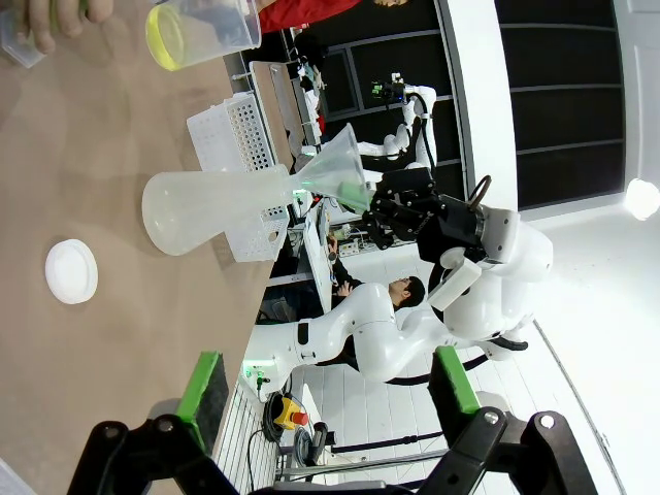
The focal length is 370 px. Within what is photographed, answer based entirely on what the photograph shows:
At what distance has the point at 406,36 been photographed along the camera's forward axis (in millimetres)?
3755

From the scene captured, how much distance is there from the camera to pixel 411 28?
145.46 inches

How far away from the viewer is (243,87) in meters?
3.760

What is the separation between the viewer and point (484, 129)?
406.2 cm

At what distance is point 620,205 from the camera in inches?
174.43

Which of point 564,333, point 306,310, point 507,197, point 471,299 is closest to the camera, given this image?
point 471,299

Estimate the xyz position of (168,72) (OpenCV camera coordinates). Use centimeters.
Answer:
(-24.6, -28.0, 49.2)

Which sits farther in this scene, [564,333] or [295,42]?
[295,42]

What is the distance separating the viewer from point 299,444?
1.031 meters

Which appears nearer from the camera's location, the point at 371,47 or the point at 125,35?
the point at 125,35

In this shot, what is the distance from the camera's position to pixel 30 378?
0.191m

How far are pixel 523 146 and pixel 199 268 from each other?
4.812m

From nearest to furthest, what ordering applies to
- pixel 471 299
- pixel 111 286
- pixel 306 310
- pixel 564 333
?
pixel 111 286 → pixel 471 299 → pixel 306 310 → pixel 564 333

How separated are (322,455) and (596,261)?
414.7 centimetres

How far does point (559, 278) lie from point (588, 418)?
6.026 ft

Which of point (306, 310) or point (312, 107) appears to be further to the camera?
point (312, 107)

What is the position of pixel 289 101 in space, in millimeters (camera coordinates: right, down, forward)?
(-254, -992, 2283)

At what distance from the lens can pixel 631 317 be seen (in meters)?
2.834

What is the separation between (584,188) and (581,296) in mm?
2111

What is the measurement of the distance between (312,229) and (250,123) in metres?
1.555

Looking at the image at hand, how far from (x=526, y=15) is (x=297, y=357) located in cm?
463.5

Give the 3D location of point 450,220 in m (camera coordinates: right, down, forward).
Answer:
(0.147, -0.041, 0.432)

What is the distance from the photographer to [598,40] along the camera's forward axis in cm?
336.6
